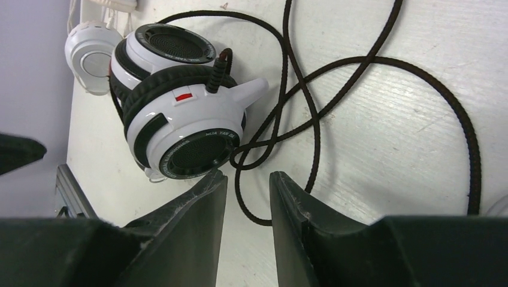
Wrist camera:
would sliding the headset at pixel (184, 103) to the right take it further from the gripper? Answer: nope
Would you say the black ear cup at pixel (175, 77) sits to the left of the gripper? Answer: yep
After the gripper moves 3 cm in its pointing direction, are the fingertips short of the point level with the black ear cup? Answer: yep
